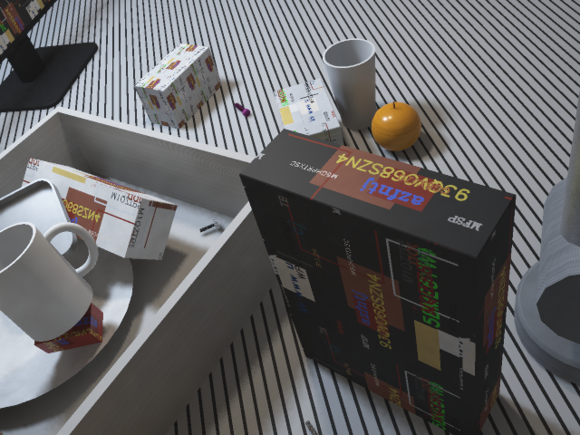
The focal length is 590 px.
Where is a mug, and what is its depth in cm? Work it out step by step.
Pixel: (43, 280)
Edges: (48, 228), (48, 340)
Span in pixels = 340 − 228 = 112 px
True span ≈ 11.7 cm
Depth = focal length × true span / span in pixels = 590 × 11.7 / 112 = 61.6 cm
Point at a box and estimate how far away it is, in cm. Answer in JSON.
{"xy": [390, 273], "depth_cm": 41.2}
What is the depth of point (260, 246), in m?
0.657
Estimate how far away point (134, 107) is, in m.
1.042
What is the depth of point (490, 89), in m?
0.870
